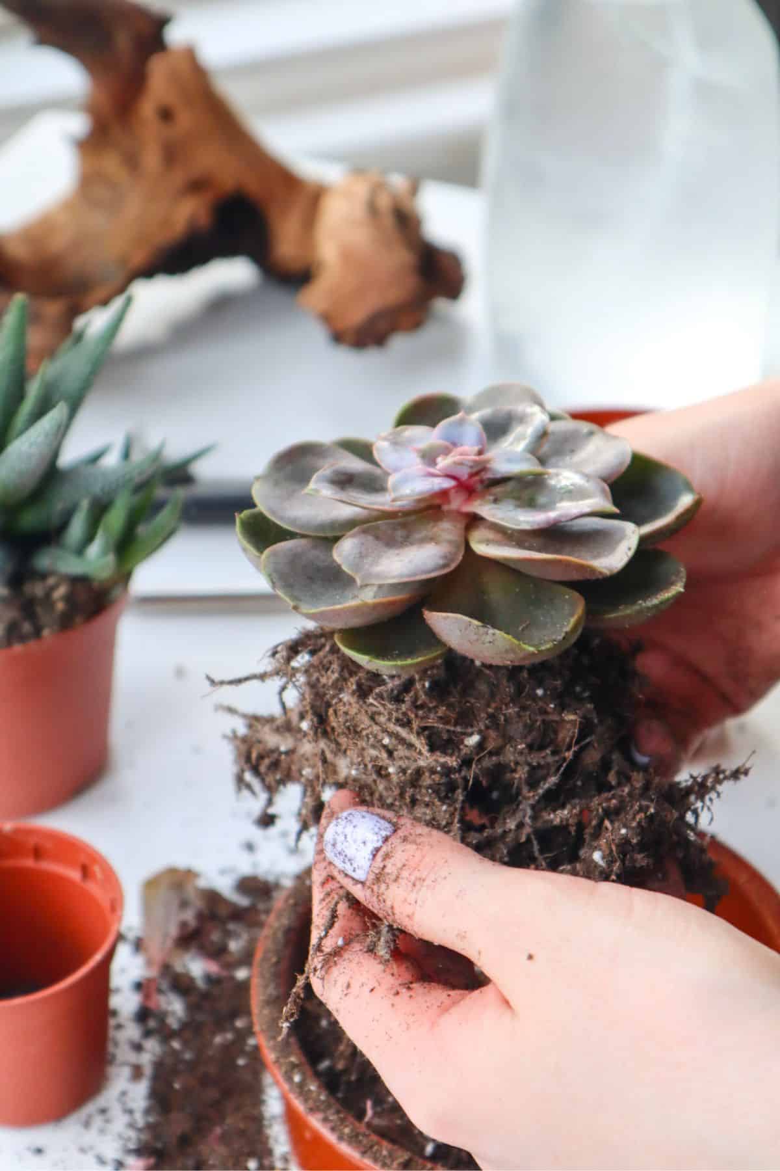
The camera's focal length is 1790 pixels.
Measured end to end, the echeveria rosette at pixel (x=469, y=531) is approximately 10 cm.
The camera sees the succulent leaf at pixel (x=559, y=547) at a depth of 40 cm.
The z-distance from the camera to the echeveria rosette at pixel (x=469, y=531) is 42 cm.
